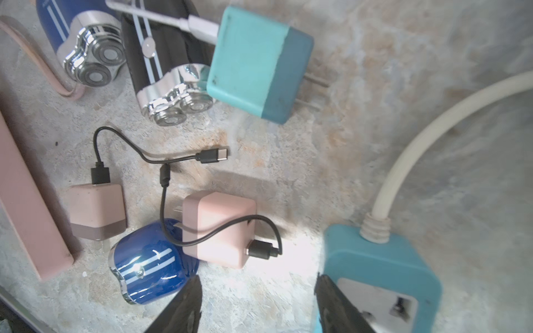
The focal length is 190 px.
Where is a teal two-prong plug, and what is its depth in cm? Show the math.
Pixel: (261, 54)
Opposite edges: (214, 50), (301, 80)
Size in pixels = √((301 - 214)² + (80 - 50)²) = 92 px
Physical size ≈ 4.5 cm
Distance = focal length × physical size / size in pixels = 190 × 4.5 / 92 = 9.3 cm
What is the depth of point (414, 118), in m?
0.099
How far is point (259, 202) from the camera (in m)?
0.136
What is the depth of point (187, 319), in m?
0.073
